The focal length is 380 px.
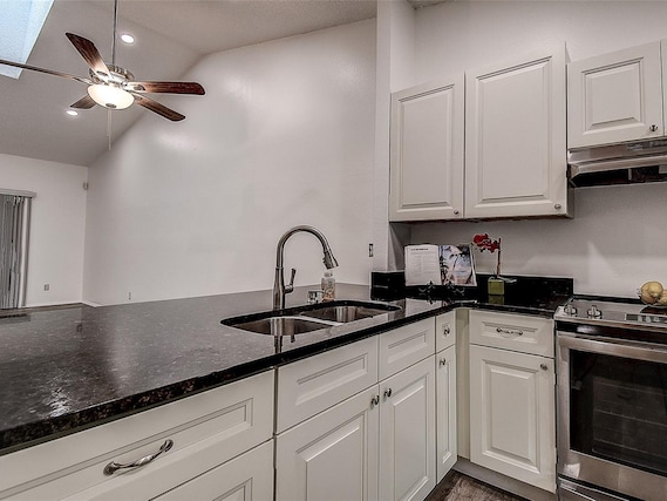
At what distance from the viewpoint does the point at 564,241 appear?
2166mm

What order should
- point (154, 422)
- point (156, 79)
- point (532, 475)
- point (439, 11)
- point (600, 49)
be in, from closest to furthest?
point (154, 422) → point (532, 475) → point (600, 49) → point (439, 11) → point (156, 79)

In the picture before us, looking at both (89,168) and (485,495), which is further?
(89,168)

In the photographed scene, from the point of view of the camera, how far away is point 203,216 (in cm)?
435

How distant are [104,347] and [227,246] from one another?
10.1ft

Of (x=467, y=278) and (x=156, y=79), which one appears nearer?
(x=467, y=278)

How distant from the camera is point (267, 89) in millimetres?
3654

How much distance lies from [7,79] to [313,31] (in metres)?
3.83

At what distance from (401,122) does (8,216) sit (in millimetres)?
7103

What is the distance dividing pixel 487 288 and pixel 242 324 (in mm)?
1556

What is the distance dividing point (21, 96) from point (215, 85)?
8.74 feet

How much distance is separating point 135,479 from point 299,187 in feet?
9.30

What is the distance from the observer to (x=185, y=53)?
4335mm

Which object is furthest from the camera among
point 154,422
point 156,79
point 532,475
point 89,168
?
point 89,168

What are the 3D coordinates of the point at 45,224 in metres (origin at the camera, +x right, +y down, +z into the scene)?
(-5.14, -0.46, 6.81)

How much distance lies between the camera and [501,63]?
81.1 inches

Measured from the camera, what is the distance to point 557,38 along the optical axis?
2.21m

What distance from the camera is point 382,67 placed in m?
2.53

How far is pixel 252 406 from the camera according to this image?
34.8 inches

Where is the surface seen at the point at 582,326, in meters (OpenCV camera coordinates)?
(1.01, 0.31, 1.51)

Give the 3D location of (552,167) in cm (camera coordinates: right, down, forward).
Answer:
(112, -43, 190)

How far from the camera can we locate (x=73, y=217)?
7106 millimetres

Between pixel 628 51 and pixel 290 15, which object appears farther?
pixel 290 15
